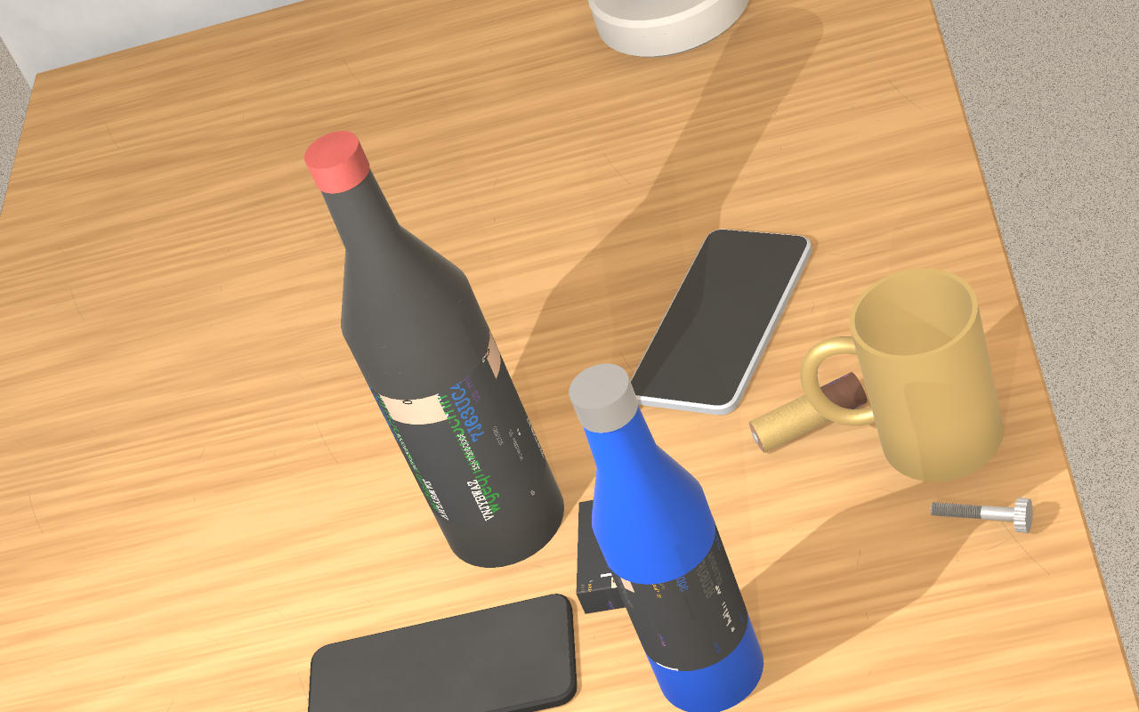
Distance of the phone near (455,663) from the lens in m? 1.19 metres
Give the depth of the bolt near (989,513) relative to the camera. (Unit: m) 1.15 metres
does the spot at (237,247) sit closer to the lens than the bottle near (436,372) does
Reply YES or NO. NO
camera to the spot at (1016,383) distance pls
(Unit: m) 1.23 metres
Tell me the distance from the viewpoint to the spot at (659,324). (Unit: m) 1.35 metres
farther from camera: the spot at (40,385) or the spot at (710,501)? the spot at (40,385)
